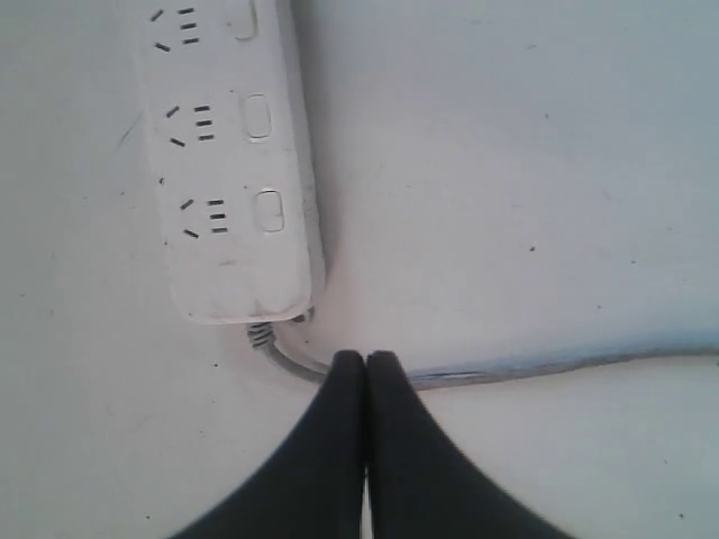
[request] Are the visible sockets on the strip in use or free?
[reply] The visible sockets are free, with nothing plugged in.
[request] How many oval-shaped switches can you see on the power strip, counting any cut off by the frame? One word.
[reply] Three
[request] Is pixel <20, 429> further back in the scene than pixel <244, 122>? (yes/no)
[reply] Yes
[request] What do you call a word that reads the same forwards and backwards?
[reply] A palindrome
[request] How long would a straight line from pixel <20, 429> to the strip at <230, 168> be?
[reply] About 207 mm
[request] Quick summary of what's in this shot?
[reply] A white power strip with a grey cord lies on a pale speckled surface, with dark gripper fingers at the bottom of the frame.
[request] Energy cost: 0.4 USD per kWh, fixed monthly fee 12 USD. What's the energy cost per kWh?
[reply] 0.4 USD per kWh
